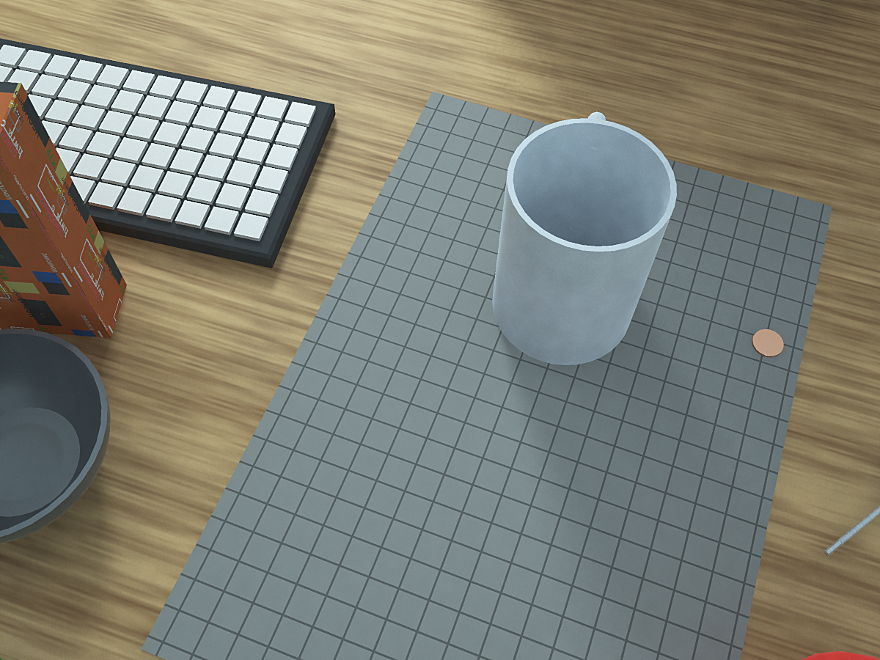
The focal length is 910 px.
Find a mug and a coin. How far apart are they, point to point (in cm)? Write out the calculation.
Mug: at (585, 206), depth ~ 52.7 cm
Coin: at (767, 343), depth ~ 53.5 cm
Difference across the image ~ 13.4 cm
Depth difference = 53.5 - 52.7 = 0.8 cm
Total distance = sqrt(difference across the image**2 + depth difference**2) = sqrt(13.4**2 + 0.8**2) = 13.4 cm
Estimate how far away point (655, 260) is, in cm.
56.6
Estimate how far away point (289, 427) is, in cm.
50.6
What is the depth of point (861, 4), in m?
0.686
